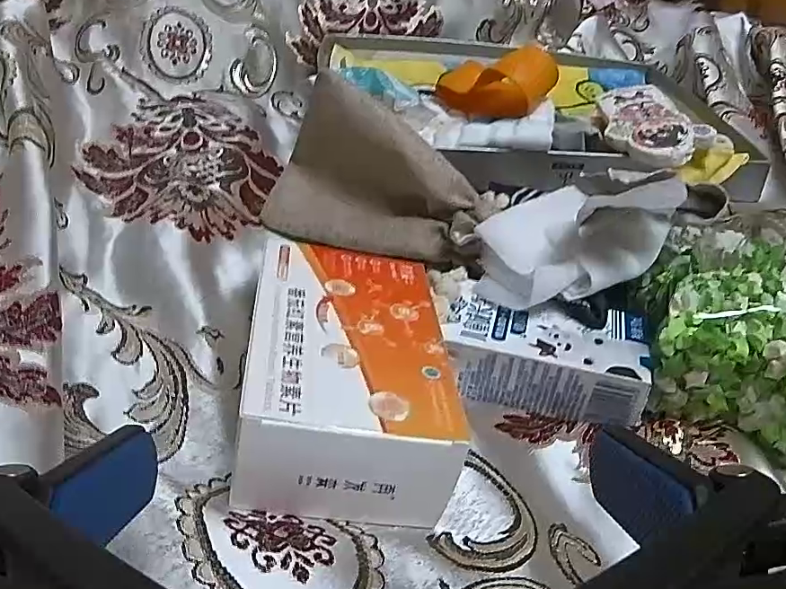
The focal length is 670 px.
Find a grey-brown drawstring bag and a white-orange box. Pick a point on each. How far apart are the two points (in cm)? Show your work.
Grey-brown drawstring bag: at (366, 171), depth ≈ 39.0 cm
White-orange box: at (348, 378), depth ≈ 23.4 cm
Gap across the image ≈ 9.5 cm
Depth gap = 39.0 - 23.4 = 15.6 cm
Distance = sqrt(gap across the image^2 + depth gap^2) = sqrt(9.5^2 + 15.6^2) = 18.3 cm
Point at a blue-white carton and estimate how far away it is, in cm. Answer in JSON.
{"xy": [554, 360], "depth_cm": 29.9}
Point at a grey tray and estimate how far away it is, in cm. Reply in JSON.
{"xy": [745, 171], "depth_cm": 45.9}
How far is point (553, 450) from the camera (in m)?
0.278
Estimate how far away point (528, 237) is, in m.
0.330
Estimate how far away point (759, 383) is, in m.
0.290
